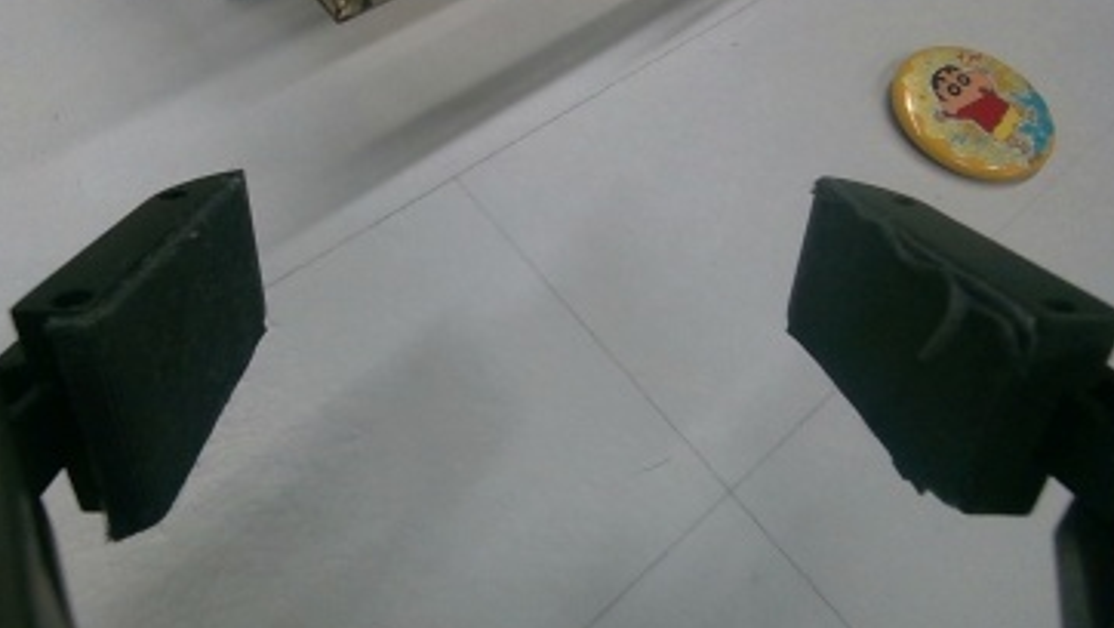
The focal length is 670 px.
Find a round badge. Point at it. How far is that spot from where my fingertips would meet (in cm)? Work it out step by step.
Where the fingertips would meet: pixel (512, 245), depth ≈ 10.8 cm
Round badge: pixel (970, 109), depth ≈ 17.7 cm
Forward = object depth - fingertip depth = 17.7 - 10.8 = 6.9 cm
Right of the fingertips ≈ 12.5 cm
Down from the fingertips ≈ -3.9 cm
Distance = √(forward² + right² + down²) = √(6.9² + 12.5² + (-3.9)²) = 14.8 cm
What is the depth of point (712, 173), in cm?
16.8
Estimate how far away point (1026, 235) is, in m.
0.166
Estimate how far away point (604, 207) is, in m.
0.161
